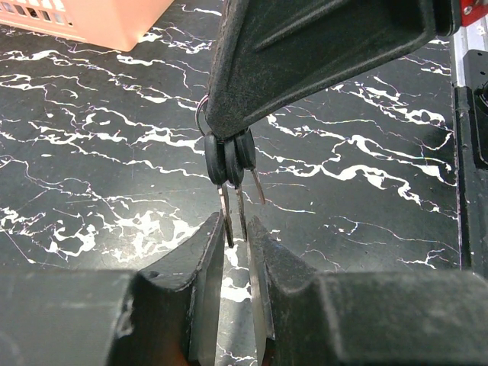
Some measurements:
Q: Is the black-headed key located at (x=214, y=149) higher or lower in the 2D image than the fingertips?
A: higher
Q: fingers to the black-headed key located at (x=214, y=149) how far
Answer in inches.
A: 1.8 inches
